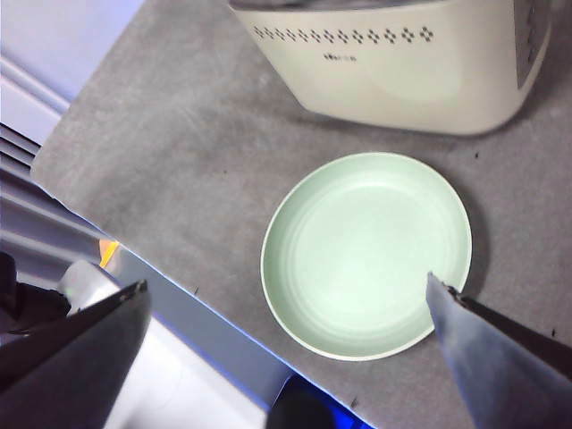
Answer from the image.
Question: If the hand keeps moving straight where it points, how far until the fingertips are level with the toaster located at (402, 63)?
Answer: Roughly 21.8 cm.

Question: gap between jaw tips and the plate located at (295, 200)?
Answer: 30.0 cm in a straight line.

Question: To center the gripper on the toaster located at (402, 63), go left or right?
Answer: I'd say right.

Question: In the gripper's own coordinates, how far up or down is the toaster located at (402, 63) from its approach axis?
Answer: Go 6.8 cm up.

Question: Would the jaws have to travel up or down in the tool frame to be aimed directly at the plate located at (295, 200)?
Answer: The gripper should go down.

